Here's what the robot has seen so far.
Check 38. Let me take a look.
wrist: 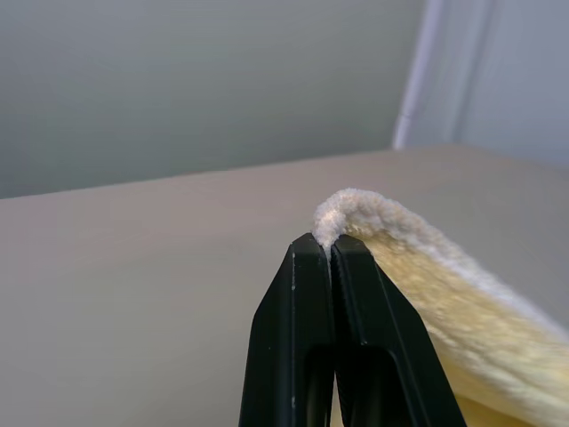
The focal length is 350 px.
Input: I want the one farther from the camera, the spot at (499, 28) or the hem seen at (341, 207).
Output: the spot at (499, 28)
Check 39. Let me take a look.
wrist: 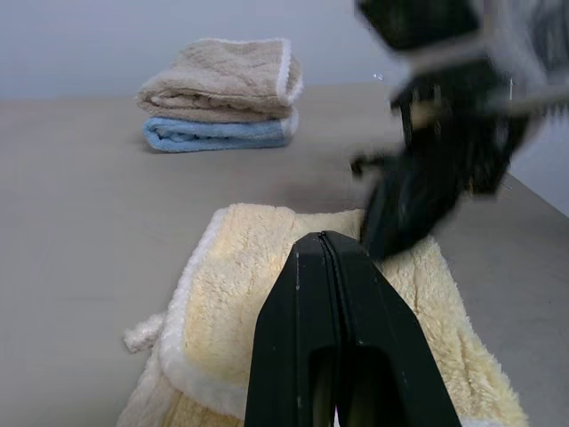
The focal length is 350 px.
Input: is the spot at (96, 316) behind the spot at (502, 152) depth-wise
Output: yes
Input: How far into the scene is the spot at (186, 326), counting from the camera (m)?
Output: approx. 0.151 m
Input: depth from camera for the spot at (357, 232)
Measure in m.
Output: approx. 0.174 m
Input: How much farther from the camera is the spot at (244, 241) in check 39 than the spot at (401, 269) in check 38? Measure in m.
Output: 0.094 m
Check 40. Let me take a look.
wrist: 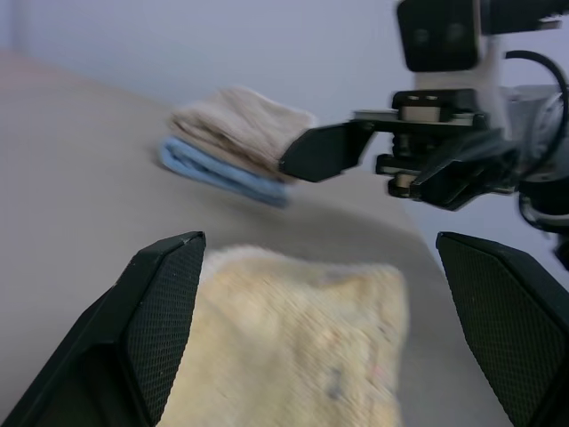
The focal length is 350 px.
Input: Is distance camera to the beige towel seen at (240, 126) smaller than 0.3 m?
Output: no
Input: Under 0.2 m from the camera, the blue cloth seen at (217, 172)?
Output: no
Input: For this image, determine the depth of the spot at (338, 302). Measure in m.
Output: approx. 0.234 m
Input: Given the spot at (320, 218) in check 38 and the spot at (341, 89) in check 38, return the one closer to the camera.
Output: the spot at (320, 218) in check 38
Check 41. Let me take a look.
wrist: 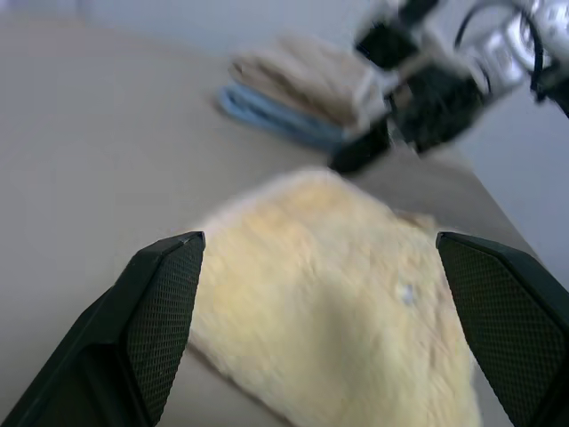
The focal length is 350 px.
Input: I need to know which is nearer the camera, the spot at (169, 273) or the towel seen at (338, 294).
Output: the spot at (169, 273)
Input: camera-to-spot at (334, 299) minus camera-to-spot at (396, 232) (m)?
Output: approx. -0.071 m
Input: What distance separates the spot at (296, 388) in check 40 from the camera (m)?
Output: approx. 0.181 m
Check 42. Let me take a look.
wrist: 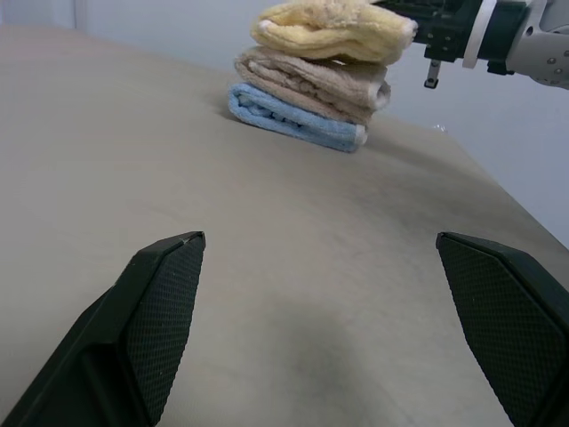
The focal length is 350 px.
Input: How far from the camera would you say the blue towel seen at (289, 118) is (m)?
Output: approx. 0.361 m
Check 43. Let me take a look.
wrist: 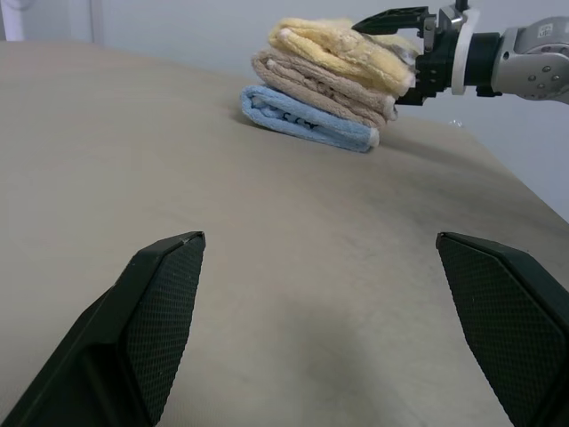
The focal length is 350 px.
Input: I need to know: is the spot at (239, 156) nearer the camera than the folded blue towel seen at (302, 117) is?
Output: yes
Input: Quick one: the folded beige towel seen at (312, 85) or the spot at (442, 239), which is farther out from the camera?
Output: the folded beige towel seen at (312, 85)
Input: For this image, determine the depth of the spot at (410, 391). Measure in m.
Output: approx. 0.120 m
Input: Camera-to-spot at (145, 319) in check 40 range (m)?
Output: approx. 0.065 m
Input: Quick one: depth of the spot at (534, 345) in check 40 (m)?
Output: approx. 0.063 m
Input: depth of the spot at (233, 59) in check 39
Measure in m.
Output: approx. 0.351 m
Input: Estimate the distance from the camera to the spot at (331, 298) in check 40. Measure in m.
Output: approx. 0.236 m
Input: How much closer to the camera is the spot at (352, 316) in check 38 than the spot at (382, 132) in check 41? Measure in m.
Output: 0.219 m
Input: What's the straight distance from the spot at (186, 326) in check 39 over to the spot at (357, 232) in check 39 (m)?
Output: approx. 0.090 m
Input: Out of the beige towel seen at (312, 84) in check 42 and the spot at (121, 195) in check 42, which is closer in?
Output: the spot at (121, 195) in check 42
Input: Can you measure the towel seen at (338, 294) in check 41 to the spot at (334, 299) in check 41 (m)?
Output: approx. 0.005 m
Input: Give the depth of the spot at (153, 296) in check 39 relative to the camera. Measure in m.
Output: approx. 0.184 m
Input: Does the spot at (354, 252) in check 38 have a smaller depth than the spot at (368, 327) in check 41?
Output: yes
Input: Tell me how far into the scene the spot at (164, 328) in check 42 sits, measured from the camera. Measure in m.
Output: approx. 0.074 m
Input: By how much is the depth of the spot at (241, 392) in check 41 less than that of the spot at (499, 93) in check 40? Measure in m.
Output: 0.067 m
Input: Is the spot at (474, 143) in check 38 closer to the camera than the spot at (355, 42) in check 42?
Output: no
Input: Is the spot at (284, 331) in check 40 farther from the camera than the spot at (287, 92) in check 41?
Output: no
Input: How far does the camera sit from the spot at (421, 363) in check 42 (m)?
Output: approx. 0.135 m
